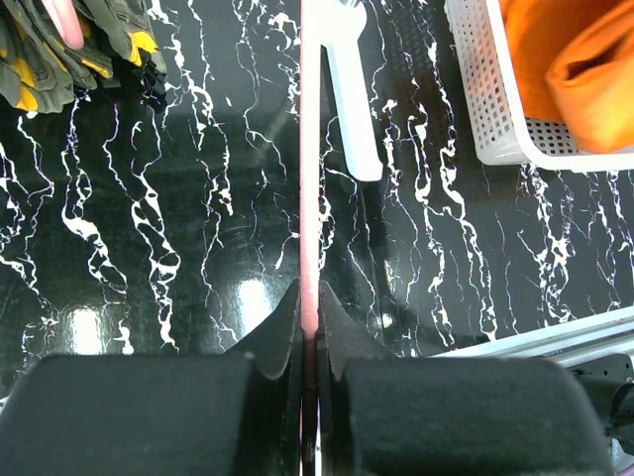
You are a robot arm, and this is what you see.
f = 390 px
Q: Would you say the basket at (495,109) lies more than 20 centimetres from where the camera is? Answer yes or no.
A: yes
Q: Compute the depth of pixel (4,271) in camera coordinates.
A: 31.0 centimetres
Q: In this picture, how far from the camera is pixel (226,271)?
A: 36.4 centimetres
